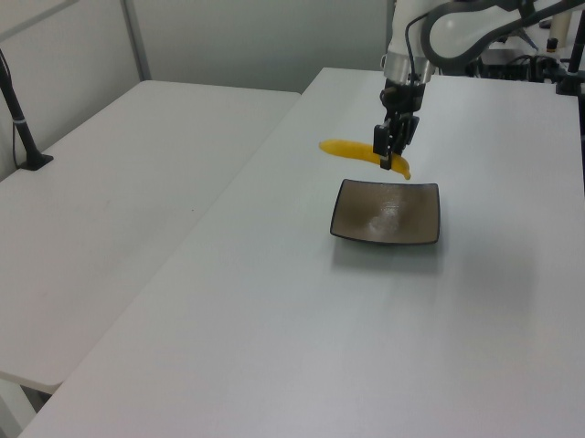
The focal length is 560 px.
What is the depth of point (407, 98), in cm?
103.2
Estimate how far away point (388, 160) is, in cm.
110.2
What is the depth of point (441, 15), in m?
0.870
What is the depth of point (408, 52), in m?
0.990
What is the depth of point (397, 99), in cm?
103.7
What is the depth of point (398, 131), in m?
1.073
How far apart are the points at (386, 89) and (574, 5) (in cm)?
34.3
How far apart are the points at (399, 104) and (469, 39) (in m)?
0.203
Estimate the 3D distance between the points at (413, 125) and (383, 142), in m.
0.107
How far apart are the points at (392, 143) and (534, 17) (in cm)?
34.1
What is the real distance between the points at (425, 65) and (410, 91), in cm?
5.3
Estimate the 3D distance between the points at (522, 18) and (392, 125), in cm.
29.8
